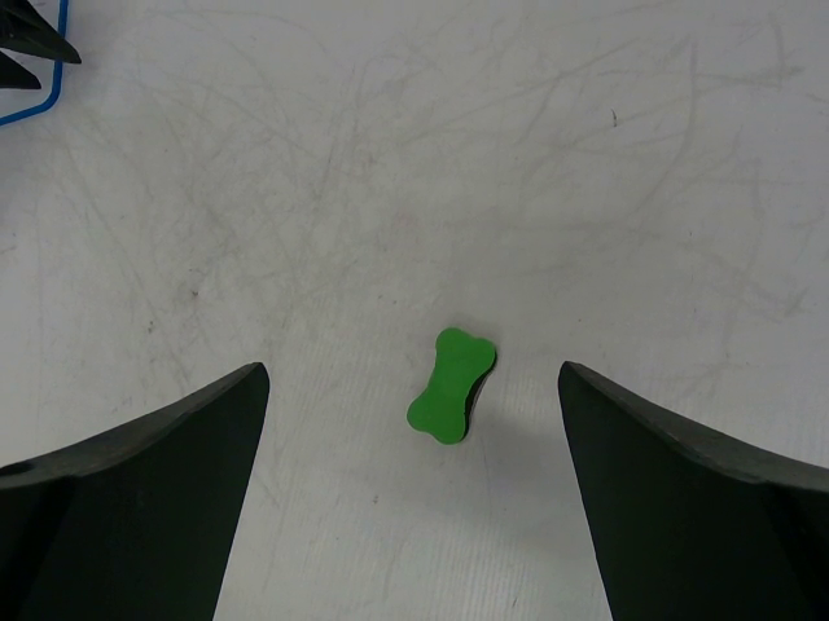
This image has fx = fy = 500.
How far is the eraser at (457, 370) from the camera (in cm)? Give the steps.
Actual size ≈ 6.9 cm
Edges: (432, 435), (472, 335)
Apparent size = √((472 - 432)² + (435 - 335)²) = 108 px
Distance = focal length × actual size / apparent size = 500 × 6.9 / 108 = 31.9 cm
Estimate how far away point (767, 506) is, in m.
0.06
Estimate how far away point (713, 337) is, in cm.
29.8
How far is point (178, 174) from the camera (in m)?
0.46
